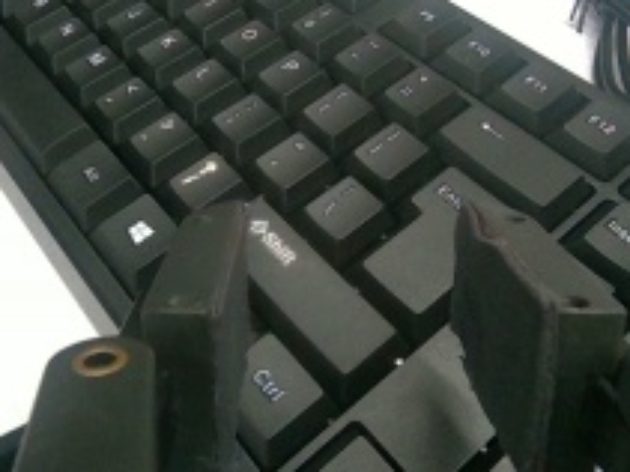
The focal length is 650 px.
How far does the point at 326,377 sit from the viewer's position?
0.418ft

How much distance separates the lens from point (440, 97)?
0.529 feet

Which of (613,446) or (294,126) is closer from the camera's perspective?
(613,446)

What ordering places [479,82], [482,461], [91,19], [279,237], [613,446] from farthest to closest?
[91,19], [479,82], [279,237], [482,461], [613,446]

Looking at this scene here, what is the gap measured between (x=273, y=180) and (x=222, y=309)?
79 millimetres

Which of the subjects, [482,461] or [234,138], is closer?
[482,461]

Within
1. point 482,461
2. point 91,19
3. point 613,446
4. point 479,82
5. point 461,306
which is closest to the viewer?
point 613,446

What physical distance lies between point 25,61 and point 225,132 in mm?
72

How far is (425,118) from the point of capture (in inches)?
6.26

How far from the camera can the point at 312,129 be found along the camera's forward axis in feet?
0.53

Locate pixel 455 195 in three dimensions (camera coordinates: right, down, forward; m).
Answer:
(0.031, -0.009, 0.145)

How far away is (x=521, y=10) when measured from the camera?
0.708 feet

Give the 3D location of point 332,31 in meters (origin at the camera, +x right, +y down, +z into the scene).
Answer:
(0.005, -0.057, 0.179)

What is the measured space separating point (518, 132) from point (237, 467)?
97 millimetres

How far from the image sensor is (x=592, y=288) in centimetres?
7.6

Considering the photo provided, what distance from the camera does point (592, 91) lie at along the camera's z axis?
0.16 meters

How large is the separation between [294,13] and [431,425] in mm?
122

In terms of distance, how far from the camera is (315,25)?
181mm

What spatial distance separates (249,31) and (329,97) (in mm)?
36

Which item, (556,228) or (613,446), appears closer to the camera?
(613,446)

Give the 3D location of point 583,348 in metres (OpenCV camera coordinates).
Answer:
(0.029, 0.012, 0.072)

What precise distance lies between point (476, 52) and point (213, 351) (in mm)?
126

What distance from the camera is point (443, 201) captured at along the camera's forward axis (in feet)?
0.47
